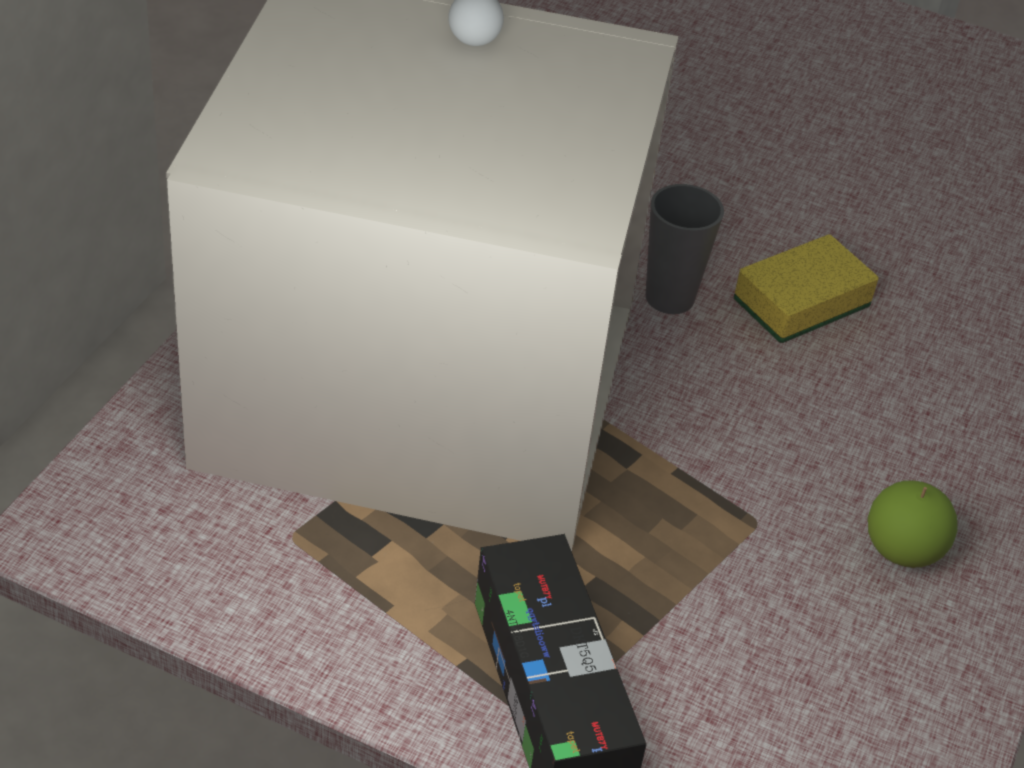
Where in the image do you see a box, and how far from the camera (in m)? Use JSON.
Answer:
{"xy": [554, 658], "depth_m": 1.252}

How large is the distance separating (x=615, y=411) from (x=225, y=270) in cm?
40.0

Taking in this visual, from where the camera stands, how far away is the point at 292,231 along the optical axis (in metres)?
1.246

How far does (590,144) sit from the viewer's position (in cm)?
130.9

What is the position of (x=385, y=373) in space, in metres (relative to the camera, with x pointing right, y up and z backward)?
(-0.094, 0.008, -1.322)

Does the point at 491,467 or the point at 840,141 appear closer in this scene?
the point at 491,467

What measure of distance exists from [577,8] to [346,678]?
94.8cm

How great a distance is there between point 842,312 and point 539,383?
44.8 cm

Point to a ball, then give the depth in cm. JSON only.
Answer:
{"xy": [476, 20], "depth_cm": 135.7}

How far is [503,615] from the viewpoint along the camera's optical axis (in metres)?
1.279

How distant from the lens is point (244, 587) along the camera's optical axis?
136.2 cm

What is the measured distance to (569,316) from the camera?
4.090 ft

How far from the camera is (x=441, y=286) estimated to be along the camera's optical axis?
125.2 centimetres

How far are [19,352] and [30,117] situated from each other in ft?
1.236

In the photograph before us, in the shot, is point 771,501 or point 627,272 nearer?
point 771,501

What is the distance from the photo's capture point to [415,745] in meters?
1.273

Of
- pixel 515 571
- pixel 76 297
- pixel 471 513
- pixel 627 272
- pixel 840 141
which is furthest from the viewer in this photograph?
pixel 76 297

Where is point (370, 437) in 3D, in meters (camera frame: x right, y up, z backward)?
(-0.109, -0.041, -1.373)

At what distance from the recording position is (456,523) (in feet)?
4.660
